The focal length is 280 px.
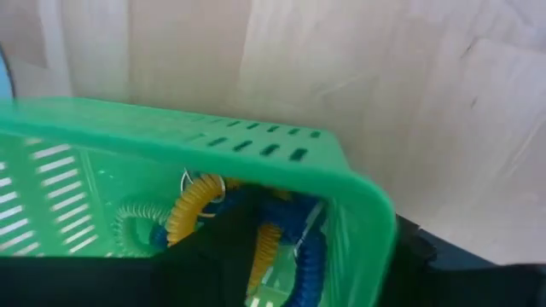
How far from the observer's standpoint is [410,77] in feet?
0.278

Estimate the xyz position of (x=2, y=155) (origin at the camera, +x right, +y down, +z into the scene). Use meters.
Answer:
(-0.115, 0.000, 0.116)

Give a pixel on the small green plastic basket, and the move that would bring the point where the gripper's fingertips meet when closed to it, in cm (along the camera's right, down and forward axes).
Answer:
[255,162], offset (-1.4, -1.8, -5.6)

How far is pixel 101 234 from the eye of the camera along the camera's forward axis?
15.7 centimetres

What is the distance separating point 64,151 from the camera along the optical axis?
0.446 ft

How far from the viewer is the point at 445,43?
0.259ft

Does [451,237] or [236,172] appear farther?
[451,237]

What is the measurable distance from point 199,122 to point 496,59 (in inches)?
3.50

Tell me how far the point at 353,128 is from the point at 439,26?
0.038m

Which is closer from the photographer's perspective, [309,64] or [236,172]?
[236,172]

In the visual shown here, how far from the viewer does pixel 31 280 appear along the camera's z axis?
3.6cm

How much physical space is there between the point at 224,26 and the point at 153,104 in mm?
47

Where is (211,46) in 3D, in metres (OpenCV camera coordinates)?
(-0.023, -0.040, 0.100)

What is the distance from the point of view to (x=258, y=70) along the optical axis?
0.322ft

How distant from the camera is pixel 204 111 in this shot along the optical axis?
4.38 inches

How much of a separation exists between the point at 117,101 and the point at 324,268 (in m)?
0.112

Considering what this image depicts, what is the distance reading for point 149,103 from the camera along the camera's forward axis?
0.386 ft

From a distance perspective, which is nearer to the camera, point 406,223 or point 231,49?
point 406,223
